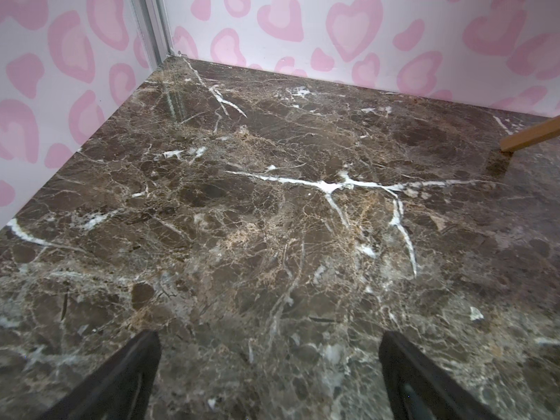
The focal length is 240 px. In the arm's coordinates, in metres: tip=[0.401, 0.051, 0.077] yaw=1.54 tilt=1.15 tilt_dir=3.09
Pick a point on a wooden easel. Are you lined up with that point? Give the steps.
Wooden easel: pixel (536, 136)
Where the gripper would land if it went straight down: (264, 366)
Offset right in the image ≈ 0.278 m
Offset up in the image ≈ 0.185 m
Image right, in the arm's axes = (cos(yaw), sin(yaw)) = (cos(1.54), sin(1.54)) = (0.031, 1.000)
Image up, in the arm's axes = (-sin(yaw), cos(yaw)) = (-1.000, 0.031)
Move = offset right · image right + offset up · image up = 0.278 · (0.031, 1.000) + 0.185 · (-1.000, 0.031) = (-0.176, 0.284) m
New position = tip + move = (0.401, 0.051) + (-0.176, 0.284) = (0.225, 0.335) m
Length of the move = √((-0.176)² + 0.284²) = 0.334 m
Lined up (within 0.02 m)? 0.334 ≥ 0.02, so no
